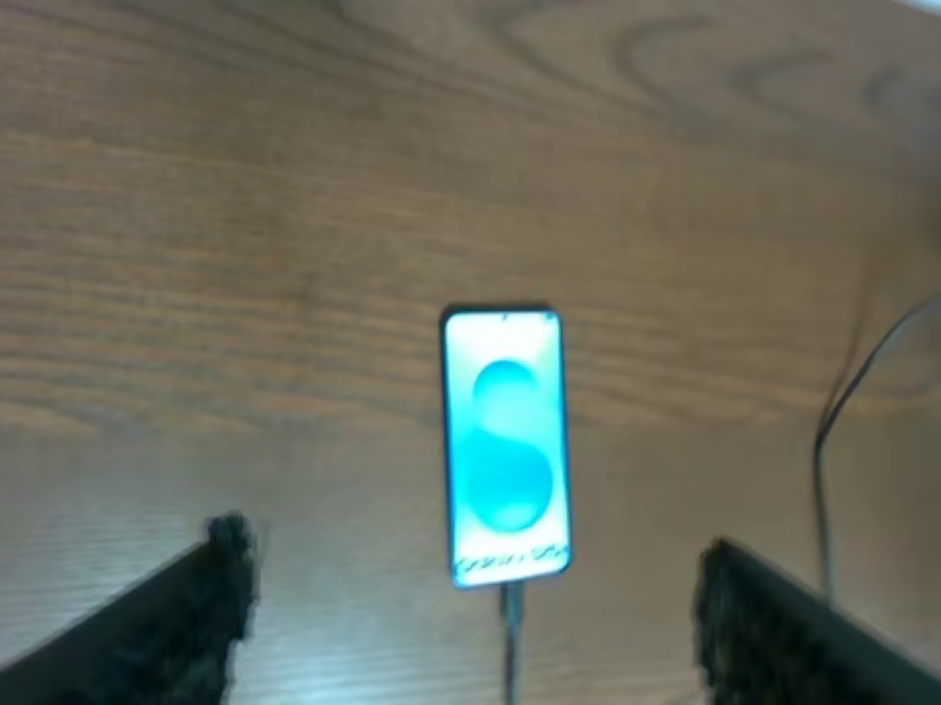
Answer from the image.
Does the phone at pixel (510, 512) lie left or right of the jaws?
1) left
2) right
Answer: 2
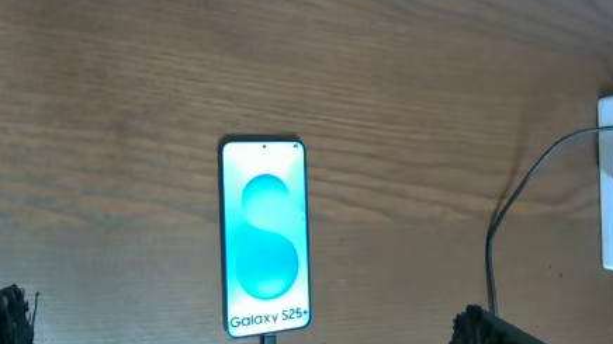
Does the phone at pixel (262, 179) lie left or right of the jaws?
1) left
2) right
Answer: 2
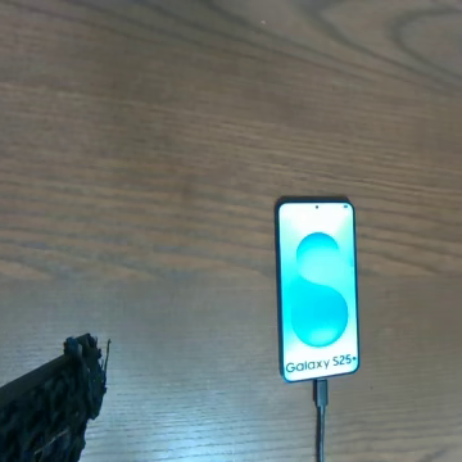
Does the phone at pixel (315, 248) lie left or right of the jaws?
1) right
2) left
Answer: 1
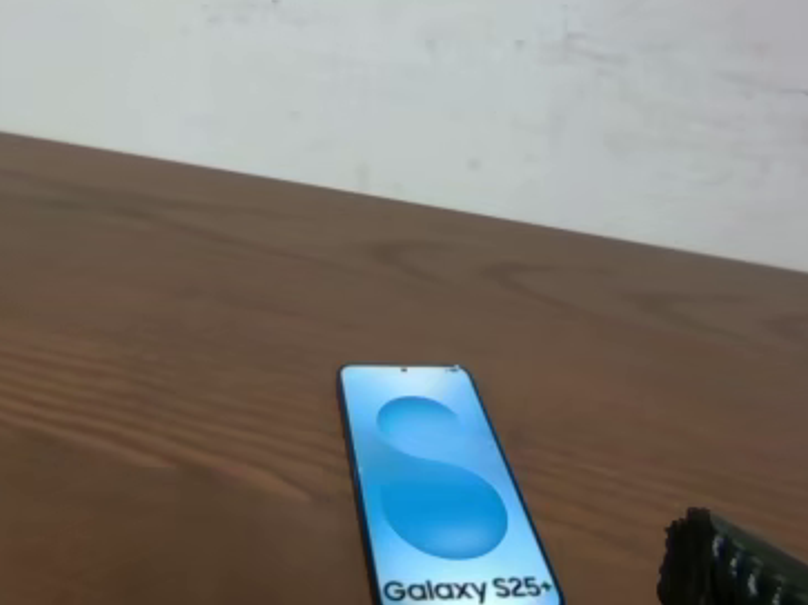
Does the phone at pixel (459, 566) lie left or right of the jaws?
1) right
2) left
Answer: 1
